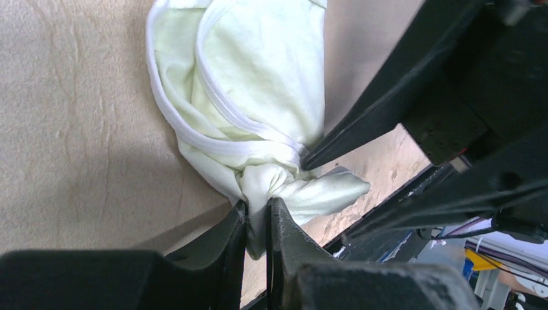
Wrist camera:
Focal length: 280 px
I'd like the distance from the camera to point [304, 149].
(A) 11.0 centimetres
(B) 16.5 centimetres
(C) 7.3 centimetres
(B) 16.5 centimetres
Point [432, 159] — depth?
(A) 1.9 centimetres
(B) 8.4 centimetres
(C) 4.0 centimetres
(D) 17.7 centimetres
(D) 17.7 centimetres
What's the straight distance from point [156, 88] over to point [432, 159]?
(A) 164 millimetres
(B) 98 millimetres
(A) 164 millimetres
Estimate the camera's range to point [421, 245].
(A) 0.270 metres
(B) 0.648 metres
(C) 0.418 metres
(C) 0.418 metres
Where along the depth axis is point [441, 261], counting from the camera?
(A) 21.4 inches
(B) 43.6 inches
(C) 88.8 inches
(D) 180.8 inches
(A) 21.4 inches
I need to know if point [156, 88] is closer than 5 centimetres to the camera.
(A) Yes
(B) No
(B) No
